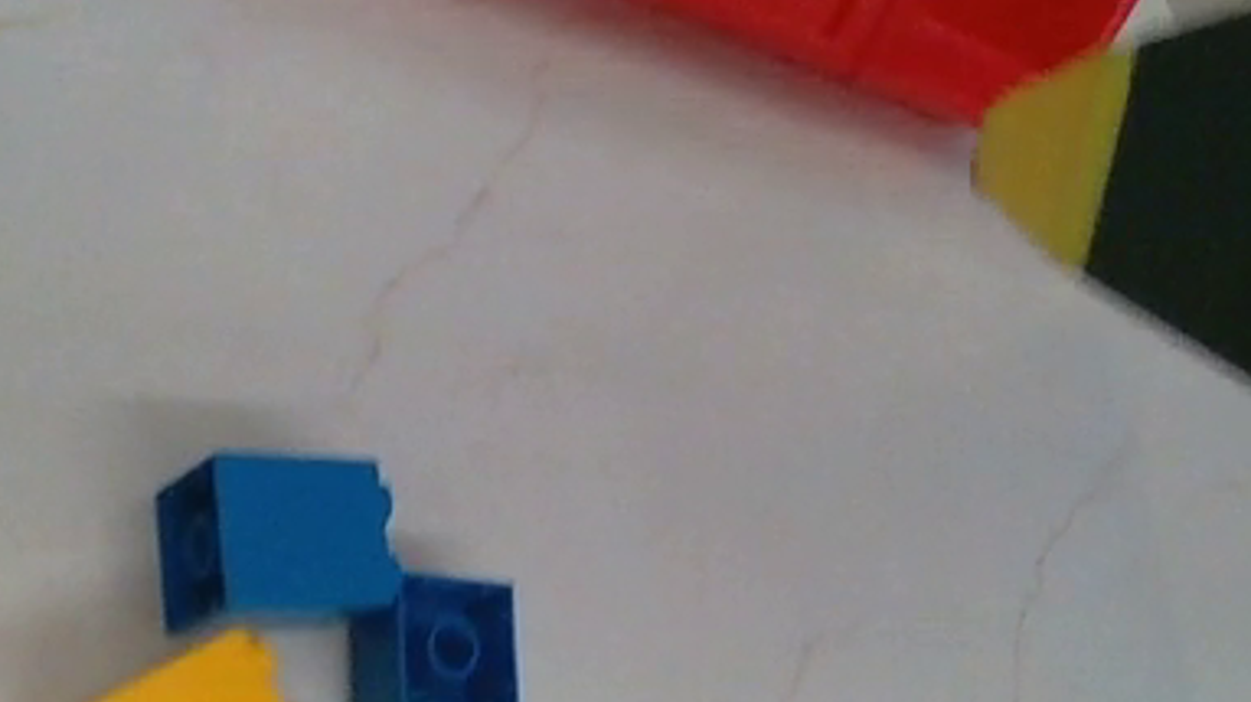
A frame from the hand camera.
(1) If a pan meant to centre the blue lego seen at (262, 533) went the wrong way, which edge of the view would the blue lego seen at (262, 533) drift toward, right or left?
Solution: left
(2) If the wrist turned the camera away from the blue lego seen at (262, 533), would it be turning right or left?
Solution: right
